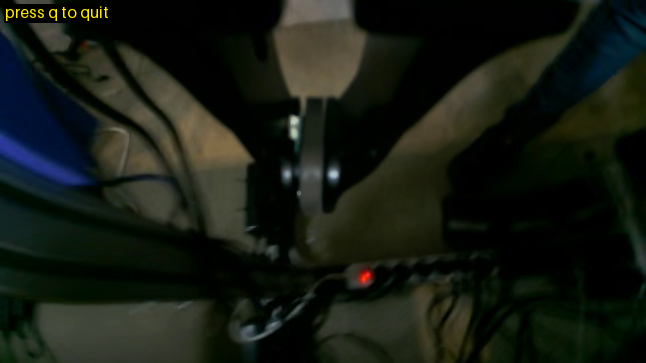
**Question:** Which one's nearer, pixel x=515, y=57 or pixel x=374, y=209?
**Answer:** Pixel x=374, y=209 is closest.

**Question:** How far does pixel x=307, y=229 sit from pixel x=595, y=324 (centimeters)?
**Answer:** I'd say 65.4 cm.

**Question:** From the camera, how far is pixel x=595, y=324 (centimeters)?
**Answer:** 56.1 cm.

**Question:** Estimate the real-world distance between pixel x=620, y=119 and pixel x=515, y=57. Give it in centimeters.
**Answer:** Somewhere around 33.0 cm.

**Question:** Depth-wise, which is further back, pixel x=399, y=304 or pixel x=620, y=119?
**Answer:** That's pixel x=620, y=119.

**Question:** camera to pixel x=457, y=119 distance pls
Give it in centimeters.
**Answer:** Close to 80.5 cm.

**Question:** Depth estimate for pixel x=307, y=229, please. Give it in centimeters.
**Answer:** The depth is 72.9 cm.

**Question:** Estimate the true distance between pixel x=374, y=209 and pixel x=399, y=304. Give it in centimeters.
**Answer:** My estimate is 23.4 cm.

